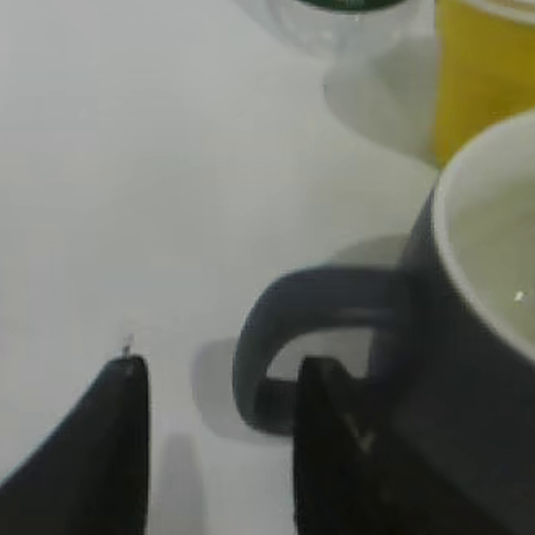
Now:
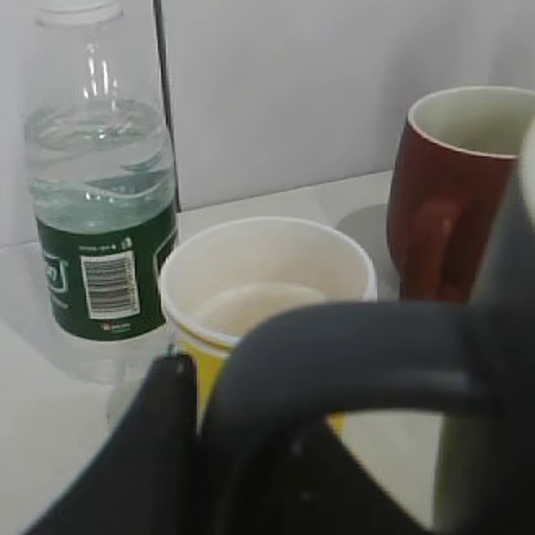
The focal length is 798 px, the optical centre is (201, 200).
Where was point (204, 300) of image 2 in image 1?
out of view
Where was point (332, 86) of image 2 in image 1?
out of view
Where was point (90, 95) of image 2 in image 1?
out of view
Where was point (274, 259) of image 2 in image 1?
out of view
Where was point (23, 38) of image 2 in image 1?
out of view
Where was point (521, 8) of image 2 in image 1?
out of view
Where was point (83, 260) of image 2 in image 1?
out of view
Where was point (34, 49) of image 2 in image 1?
out of view
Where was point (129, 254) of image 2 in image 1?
out of view
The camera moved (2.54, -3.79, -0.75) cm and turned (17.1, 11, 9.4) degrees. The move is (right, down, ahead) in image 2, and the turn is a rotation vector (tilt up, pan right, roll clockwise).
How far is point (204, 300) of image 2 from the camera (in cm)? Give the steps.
Same point in image 1: out of view, so can't triangulate
Depth ≈ 28.9 cm
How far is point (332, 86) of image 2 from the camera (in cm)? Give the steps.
Same point in image 1: out of view, so can't triangulate
Depth ≈ 47.0 cm
